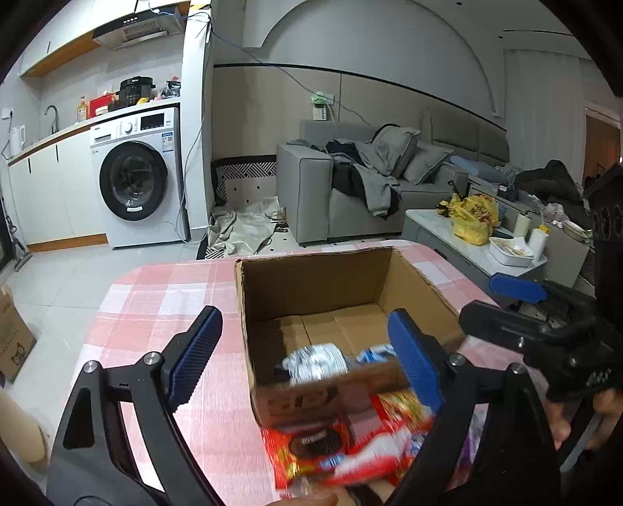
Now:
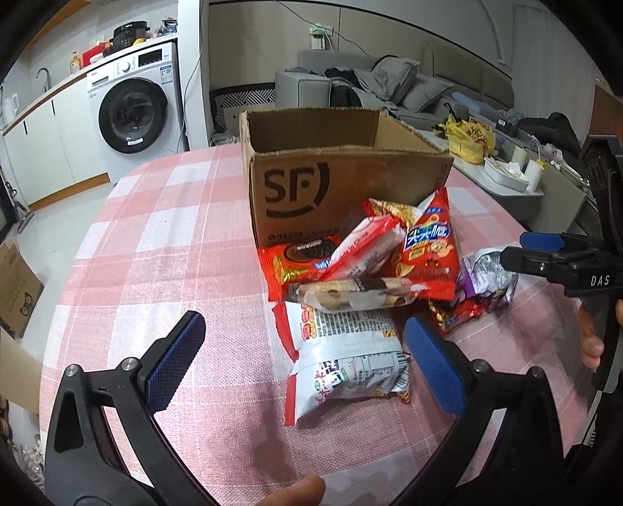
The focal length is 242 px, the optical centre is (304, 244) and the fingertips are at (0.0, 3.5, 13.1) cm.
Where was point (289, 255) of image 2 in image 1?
[294, 449]
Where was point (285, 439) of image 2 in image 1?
out of view
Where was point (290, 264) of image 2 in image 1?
[295, 459]
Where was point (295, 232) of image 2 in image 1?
[300, 419]
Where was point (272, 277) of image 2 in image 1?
[278, 465]
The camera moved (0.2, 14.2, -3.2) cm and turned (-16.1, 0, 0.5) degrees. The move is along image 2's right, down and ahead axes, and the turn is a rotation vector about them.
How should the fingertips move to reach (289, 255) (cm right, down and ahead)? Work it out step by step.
Same point in image 1: (294, 449)
Lens distortion: too large to triangulate
Estimated depth: about 29.4 cm
Right of the camera = (x - centre x) * depth / focal length = (289 - 304) * 29.4 / 242 = -1.8 cm
Down from the camera = (y - centre y) * depth / focal length = (255 - 244) * 29.4 / 242 = 1.3 cm
From the fingertips = (right, down, depth) - fingertips = (-1.8, 1.3, 29.4) - (0.0, 3.5, 13.1) = (-1.8, -2.2, 16.3) cm
Between the fingers? no
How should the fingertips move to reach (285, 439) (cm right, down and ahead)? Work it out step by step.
Same point in image 1: out of view, so can't triangulate
Estimated depth: about 16.5 cm
Right of the camera: about -1.7 cm
Down from the camera: about 17.7 cm
From the fingertips = (right, down, depth) - fingertips = (-1.7, 17.7, 16.5) - (0.0, 3.5, 13.1) = (-1.7, 14.2, 3.4) cm
Between the fingers? no
